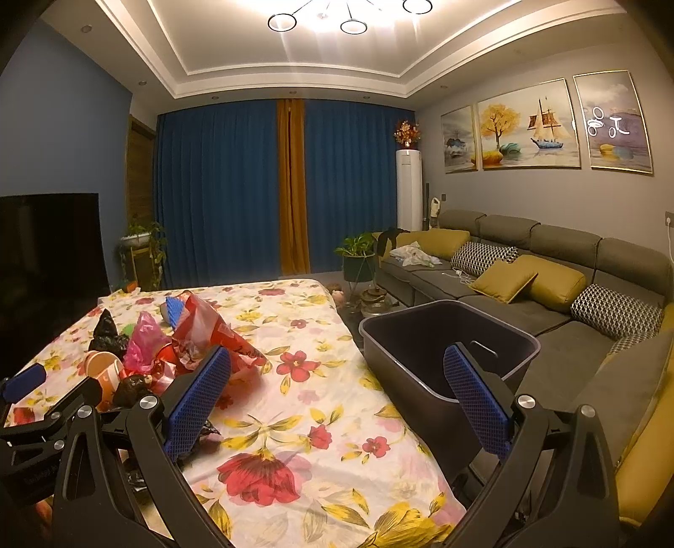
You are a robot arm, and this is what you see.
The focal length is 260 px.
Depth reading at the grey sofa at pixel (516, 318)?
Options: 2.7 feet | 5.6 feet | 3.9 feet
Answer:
3.9 feet
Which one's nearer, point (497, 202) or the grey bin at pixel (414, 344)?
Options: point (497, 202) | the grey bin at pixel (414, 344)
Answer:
the grey bin at pixel (414, 344)
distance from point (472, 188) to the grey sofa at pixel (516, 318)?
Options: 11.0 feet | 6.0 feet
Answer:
6.0 feet
